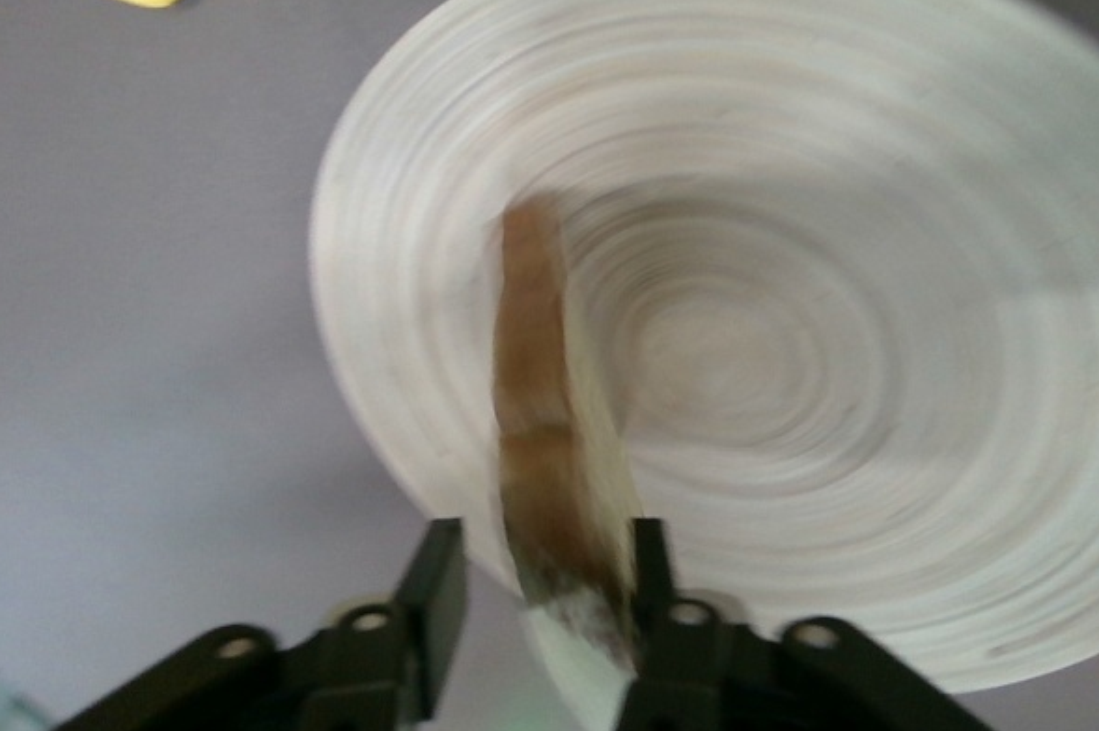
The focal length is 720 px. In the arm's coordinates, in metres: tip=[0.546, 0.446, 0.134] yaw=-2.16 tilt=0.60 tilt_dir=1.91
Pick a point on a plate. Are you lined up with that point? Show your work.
Plate: at (876, 206)
Spot straight below the gripper: (544, 556)
Error right in the image ≈ 0.056 m
Error up in the image ≈ 0.048 m
Image right, in the arm's axes = (cos(yaw), sin(yaw)) = (cos(-2.16), sin(-2.16)) = (-0.556, -0.831)
Image up, in the arm's axes = (-sin(yaw), cos(yaw)) = (0.831, -0.556)
Move = error right · image right + error up · image up = 0.056 · (-0.556, -0.831) + 0.048 · (0.831, -0.556) = (0.009, -0.073) m
Goal = tip + move = (0.546, 0.446) + (0.009, -0.073) = (0.555, 0.373) m
Distance to move = √(0.009² + (-0.073)²) = 0.074 m
Lined up (within 0.02 m)? 0.074 ≥ 0.02, so no
